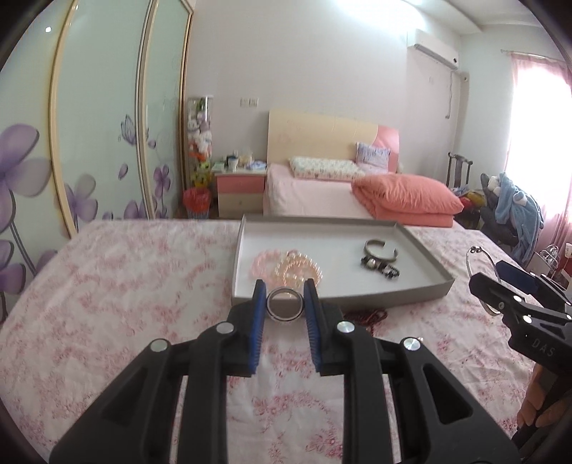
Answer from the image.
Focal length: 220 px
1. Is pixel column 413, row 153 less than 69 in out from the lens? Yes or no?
no
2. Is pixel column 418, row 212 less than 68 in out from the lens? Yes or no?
yes
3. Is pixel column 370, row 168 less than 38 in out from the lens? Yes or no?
no
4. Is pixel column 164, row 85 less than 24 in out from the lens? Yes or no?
no
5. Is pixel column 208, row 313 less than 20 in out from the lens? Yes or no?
yes
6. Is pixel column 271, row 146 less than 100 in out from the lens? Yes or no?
yes
